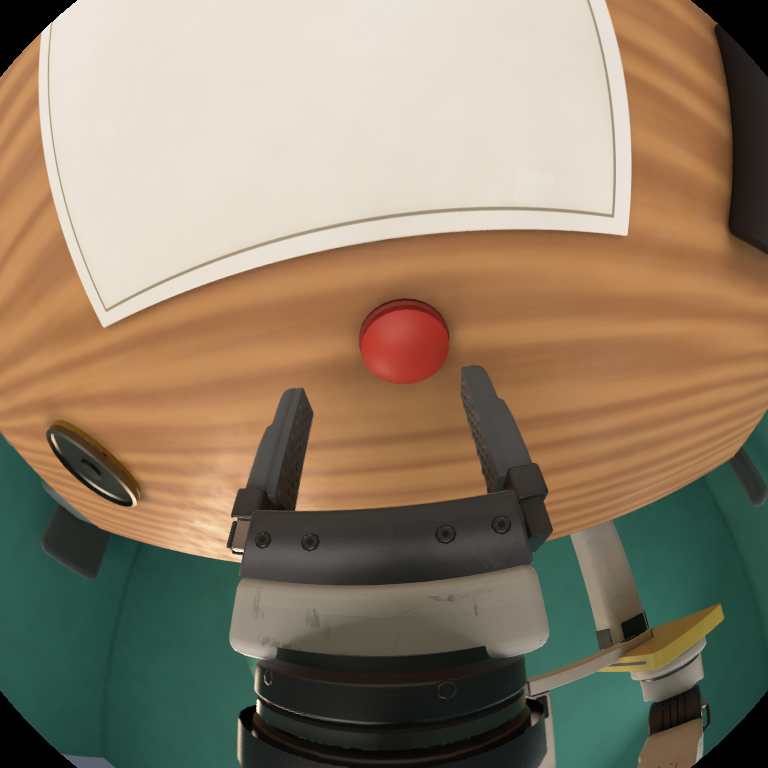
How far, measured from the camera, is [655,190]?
3.46 inches

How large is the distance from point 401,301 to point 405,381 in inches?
1.61

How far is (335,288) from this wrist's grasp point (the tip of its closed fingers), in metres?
0.053

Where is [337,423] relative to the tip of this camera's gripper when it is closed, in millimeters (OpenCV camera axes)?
(-30, 23, 61)

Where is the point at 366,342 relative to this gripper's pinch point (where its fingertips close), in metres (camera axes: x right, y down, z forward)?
(-0.008, -0.023, 0.010)

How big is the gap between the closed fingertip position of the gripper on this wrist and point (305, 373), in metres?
0.057

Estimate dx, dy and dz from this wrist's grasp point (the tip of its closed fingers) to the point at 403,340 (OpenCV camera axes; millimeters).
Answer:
(9, -23, 3)

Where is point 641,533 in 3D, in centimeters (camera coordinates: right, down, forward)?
(198.5, 115.2, 145.7)

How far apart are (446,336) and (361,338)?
4.2 cm

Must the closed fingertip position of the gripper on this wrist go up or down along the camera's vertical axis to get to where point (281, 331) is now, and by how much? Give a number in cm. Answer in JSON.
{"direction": "up", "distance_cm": 3.1}

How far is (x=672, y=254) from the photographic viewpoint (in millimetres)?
109

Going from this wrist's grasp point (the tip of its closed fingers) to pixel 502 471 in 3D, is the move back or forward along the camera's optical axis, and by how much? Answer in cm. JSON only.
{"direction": "back", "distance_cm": 5.0}

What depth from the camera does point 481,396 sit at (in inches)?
4.17

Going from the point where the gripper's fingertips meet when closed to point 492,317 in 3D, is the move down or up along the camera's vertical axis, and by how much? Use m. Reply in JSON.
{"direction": "up", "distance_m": 0.038}

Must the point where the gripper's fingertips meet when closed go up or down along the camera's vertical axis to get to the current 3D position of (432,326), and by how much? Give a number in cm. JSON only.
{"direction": "up", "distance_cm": 3.0}

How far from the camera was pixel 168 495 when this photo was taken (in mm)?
275

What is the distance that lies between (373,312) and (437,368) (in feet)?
0.141

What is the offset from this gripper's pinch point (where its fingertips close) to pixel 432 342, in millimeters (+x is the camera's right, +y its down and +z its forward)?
(23, -23, 6)

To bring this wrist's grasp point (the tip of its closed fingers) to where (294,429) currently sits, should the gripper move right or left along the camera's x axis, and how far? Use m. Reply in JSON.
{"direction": "left", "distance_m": 0.035}

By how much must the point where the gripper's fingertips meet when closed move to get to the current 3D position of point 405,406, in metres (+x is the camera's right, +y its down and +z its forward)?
(0.014, 0.011, 0.053)
